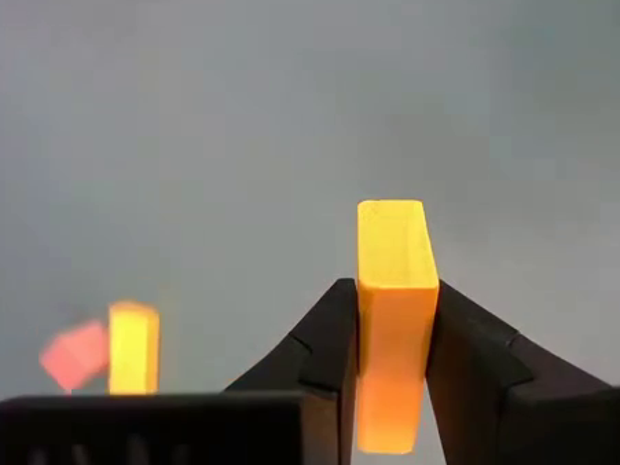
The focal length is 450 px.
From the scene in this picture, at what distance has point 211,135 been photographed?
27.2 cm

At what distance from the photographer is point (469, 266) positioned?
0.231 meters

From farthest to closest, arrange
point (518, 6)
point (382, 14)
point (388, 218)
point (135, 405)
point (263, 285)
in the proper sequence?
1. point (263, 285)
2. point (382, 14)
3. point (518, 6)
4. point (388, 218)
5. point (135, 405)

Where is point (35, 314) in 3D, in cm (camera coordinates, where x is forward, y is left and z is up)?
(35.6, 20.5, -6.1)

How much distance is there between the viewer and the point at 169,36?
0.268 metres

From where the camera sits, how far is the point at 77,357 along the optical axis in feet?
1.031

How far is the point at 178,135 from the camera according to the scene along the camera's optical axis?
0.280 meters

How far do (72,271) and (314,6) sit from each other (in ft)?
0.806

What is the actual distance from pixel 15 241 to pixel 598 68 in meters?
0.390

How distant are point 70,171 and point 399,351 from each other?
0.972 ft

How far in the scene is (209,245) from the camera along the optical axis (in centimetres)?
28.8

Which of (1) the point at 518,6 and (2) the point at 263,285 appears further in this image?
(2) the point at 263,285

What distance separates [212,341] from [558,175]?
23.1 cm

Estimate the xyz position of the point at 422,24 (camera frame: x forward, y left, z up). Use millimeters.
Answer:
(216, -56, 104)

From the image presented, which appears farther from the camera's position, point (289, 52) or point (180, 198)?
point (180, 198)

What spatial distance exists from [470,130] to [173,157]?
6.97 inches

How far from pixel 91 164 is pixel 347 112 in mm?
178

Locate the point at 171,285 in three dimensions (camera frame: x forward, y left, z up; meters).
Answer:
(0.305, 0.090, -0.035)

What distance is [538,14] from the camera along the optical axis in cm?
19.6

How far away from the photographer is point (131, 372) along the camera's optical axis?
311 millimetres

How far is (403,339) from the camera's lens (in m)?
0.086

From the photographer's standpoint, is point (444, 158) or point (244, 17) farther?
point (244, 17)

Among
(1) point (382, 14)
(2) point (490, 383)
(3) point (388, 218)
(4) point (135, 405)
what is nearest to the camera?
(4) point (135, 405)
